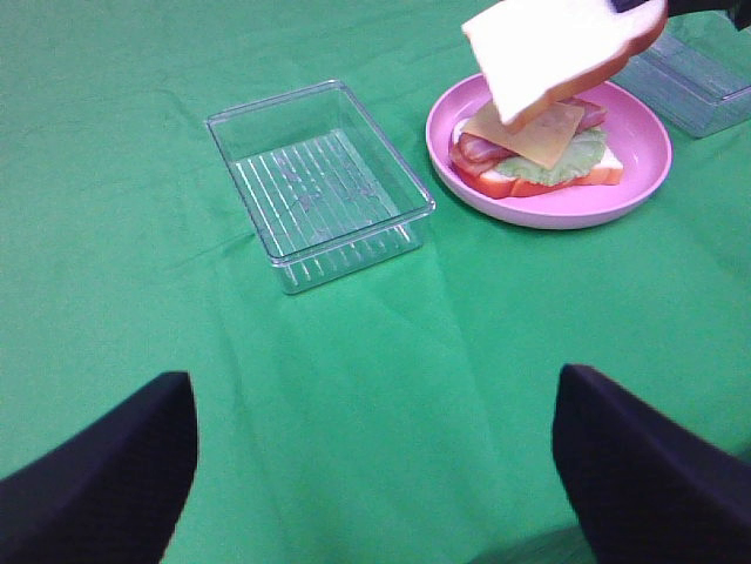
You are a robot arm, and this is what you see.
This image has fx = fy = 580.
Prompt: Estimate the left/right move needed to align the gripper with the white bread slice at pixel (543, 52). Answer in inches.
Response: Right 4.6 in

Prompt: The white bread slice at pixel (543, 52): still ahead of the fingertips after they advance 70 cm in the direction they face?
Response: No

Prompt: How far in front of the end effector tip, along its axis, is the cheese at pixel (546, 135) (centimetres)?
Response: 39.7 cm

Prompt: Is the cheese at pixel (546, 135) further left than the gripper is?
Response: No

